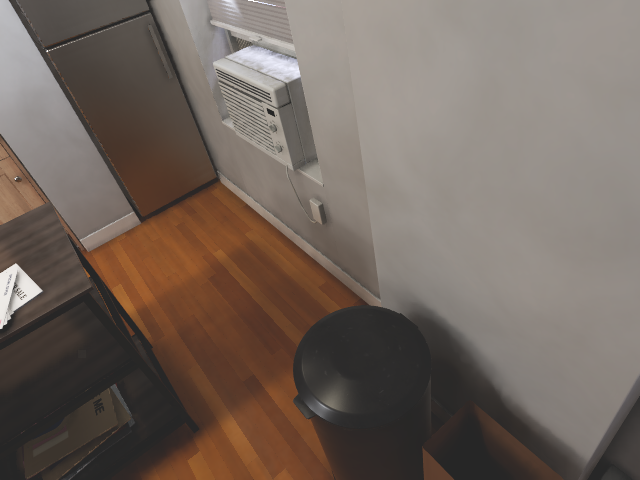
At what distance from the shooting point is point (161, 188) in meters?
2.944

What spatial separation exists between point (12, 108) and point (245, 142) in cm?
118.8

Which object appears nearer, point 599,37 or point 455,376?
point 599,37

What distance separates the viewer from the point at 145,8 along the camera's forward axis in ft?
7.883

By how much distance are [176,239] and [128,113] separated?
2.602 ft

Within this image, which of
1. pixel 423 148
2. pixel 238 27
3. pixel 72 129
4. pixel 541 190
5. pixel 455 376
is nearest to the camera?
pixel 541 190

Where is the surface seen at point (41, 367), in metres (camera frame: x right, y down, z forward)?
(-0.949, 0.434, 1.512)

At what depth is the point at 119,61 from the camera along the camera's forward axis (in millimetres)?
2445

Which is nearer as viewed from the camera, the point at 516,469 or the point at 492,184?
the point at 492,184

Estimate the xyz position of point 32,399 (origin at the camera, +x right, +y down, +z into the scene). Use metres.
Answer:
(-0.921, 0.511, 1.422)

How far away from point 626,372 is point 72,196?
2783 millimetres

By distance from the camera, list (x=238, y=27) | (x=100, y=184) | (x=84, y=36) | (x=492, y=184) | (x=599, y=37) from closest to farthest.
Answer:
(x=599, y=37) < (x=492, y=184) < (x=238, y=27) < (x=84, y=36) < (x=100, y=184)

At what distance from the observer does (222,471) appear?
1.691m

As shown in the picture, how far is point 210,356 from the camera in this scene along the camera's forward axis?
2.091 m

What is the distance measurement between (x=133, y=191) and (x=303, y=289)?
135.7 centimetres

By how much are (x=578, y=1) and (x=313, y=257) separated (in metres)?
1.941

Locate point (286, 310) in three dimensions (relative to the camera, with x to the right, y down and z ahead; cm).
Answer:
(-16.7, 35.2, 221.3)

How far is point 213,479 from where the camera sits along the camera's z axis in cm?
167.6

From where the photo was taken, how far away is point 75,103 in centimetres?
244.6

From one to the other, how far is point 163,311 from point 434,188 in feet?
5.935

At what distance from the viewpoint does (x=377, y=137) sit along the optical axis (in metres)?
1.071

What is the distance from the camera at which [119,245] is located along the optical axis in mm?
2849

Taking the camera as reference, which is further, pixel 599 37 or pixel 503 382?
pixel 503 382
